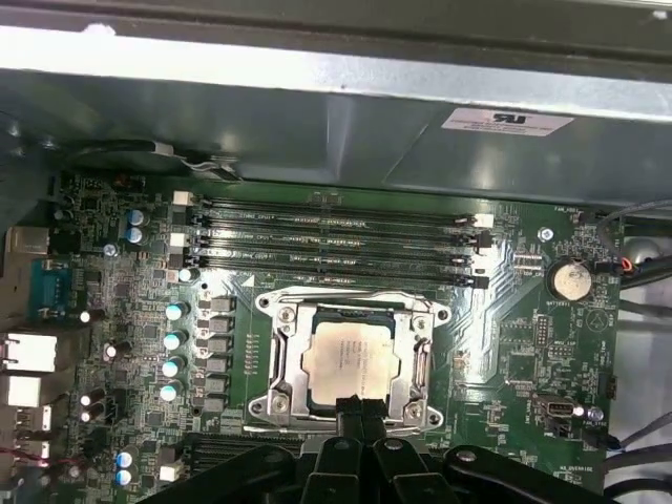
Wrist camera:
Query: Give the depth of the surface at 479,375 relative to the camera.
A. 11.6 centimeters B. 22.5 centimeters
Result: B. 22.5 centimeters
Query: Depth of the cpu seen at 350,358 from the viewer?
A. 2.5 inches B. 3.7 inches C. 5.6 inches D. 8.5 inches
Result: D. 8.5 inches
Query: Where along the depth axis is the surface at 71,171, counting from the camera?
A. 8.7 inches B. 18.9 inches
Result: A. 8.7 inches
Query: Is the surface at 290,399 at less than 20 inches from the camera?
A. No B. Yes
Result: B. Yes
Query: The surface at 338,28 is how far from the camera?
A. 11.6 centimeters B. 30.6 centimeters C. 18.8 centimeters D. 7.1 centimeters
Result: D. 7.1 centimeters
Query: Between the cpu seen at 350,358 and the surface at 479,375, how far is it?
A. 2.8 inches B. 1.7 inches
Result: A. 2.8 inches
